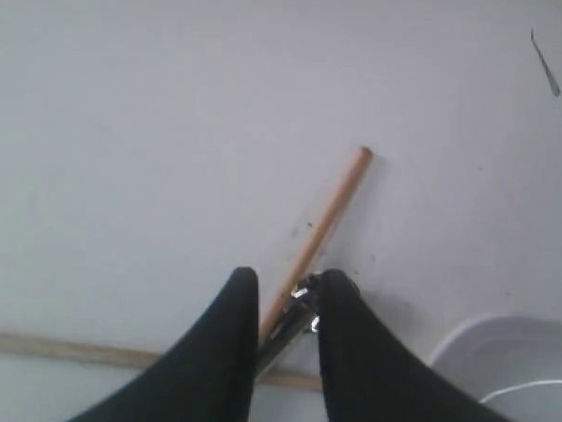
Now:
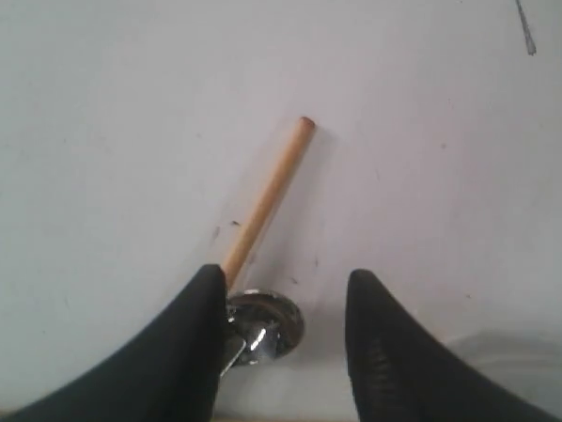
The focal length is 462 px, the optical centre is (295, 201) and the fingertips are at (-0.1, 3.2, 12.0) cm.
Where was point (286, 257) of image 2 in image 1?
[349, 252]
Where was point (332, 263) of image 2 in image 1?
[387, 259]
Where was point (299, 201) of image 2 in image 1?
[359, 210]
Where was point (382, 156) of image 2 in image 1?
[428, 176]
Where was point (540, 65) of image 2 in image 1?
out of view
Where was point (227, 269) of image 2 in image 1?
[302, 257]
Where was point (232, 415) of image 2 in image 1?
[304, 373]
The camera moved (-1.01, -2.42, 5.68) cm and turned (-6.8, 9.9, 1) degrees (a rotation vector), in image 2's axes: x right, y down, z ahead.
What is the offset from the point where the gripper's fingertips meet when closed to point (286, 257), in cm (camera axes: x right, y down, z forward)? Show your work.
Same point in image 1: (349, 252)
Lens distortion: small
Corrected for the turn = (349, 252) rotated by (6.8, -9.9, -1) degrees = (269, 196)
Shift in y = 196 - 257 = -61 px
Pixels from centre = 196 - 201 = -5 px
Depth = (focal length * move down - pixels from centre * move ahead) / shift = (462 * (-2.42) - (-5) * 5.68) / (-61) = (-1118.04 - (-28.4)) / (-61) = -1089.64 / (-61) = 17.9 cm
Right of the camera = (x - centre x) * depth / focal length = (286 - 295) * 17.9 / 462 = -0.3 cm
Down from the camera = (y - centre y) * depth / focal length = (257 - 201) * 17.9 / 462 = 2.2 cm
Offset = (right, down, depth) - fingertips = (-0.3, 2.2, 17.9) - (-0.1, 3.2, 12.0) = (-0.2, -1.0, 5.9) cm
If I closed now, would that point be between the fingertips? no
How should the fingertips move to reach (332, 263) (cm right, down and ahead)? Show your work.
Same point in image 1: (387, 259)
Lens distortion: small
Corrected for the turn = (387, 259) rotated by (6.8, -9.9, -1) degrees = (306, 202)
Shift in y = 202 - 263 = -61 px
Pixels from centre = 202 - 201 = 1 px
Depth = (focal length * move down - pixels from centre * move ahead) / shift = (462 * (-2.42) - 1 * 5.68) / (-61) = (-1118.04 - 5.68) / (-61) = -1123.72 / (-61) = 18.4 cm
Right of the camera = (x - centre x) * depth / focal length = (332 - 295) * 18.4 / 462 = 1.5 cm
Down from the camera = (y - centre y) * depth / focal length = (263 - 201) * 18.4 / 462 = 2.5 cm
Offset = (right, down, depth) - fingertips = (1.5, 2.5, 18.4) - (-0.1, 3.2, 12.0) = (1.6, -0.7, 6.4) cm
If I closed now, would that point be between the fingertips? no
